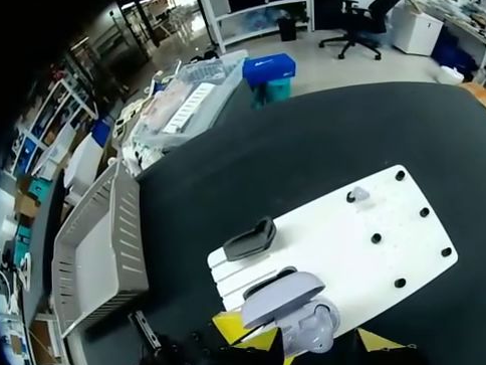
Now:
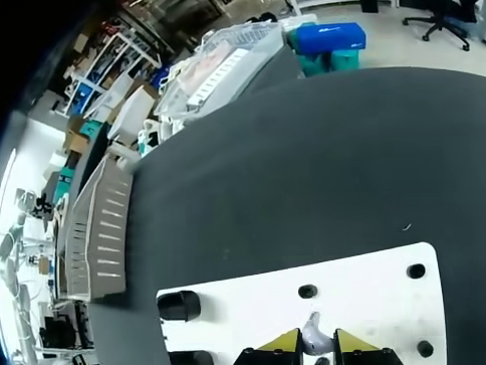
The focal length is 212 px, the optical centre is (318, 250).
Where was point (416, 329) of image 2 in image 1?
[412, 205]
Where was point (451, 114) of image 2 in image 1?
[388, 107]
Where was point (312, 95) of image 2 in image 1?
[305, 106]
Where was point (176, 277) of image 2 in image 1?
[229, 232]
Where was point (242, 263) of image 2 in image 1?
[295, 202]
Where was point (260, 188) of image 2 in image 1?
[293, 158]
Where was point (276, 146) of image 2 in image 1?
[294, 135]
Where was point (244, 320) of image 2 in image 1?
[311, 233]
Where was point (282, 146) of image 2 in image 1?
[299, 134]
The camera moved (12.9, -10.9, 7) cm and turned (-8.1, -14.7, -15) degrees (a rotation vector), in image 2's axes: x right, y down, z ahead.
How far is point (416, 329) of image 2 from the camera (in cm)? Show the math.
Same point in image 1: (412, 205)
Lens distortion: too large to triangulate
Depth ≈ 13.9 cm
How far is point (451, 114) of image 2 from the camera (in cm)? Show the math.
Same point in image 1: (388, 107)
Lens distortion: too large to triangulate
Depth ≈ 15.3 cm
